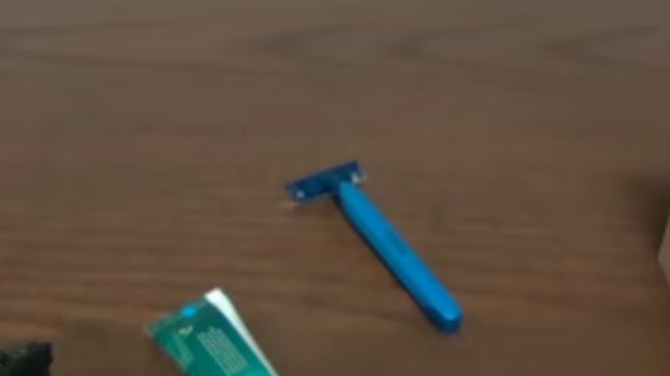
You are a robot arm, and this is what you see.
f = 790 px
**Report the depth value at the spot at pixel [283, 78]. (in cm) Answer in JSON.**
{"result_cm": 49.4}

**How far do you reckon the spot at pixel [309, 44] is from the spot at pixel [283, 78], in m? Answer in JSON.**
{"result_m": 0.048}

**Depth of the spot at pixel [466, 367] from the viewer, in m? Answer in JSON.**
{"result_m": 0.315}

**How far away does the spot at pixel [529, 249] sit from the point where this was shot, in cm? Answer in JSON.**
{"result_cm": 36.7}

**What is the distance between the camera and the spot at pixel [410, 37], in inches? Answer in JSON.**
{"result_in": 21.2}

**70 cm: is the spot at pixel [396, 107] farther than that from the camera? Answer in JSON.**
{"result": false}

